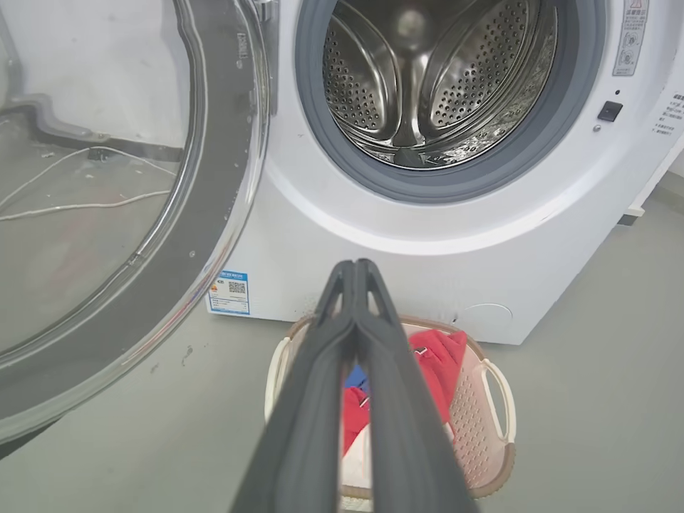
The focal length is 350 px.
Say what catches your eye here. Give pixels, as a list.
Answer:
- door (216, 214)

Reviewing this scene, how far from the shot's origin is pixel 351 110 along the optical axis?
77.9cm

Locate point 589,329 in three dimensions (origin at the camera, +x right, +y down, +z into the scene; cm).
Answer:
(58.6, 17.5, 77.7)

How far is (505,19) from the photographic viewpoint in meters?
0.66

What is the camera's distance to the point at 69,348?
0.26 metres

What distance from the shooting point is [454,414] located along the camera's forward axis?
532mm

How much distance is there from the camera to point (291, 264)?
56.6 cm

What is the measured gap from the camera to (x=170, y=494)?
0.48 meters

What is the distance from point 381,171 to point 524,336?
45.6 cm

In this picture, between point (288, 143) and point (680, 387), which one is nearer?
point (288, 143)

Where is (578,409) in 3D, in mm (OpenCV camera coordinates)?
(448, 291, 623)

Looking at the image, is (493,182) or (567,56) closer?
(567,56)

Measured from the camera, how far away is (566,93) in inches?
15.03

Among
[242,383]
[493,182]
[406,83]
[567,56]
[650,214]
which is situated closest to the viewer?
[567,56]

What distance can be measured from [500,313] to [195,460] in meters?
0.54

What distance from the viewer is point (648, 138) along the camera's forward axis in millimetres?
384

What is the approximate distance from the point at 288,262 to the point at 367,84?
447mm

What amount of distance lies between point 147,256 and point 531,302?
0.58 metres
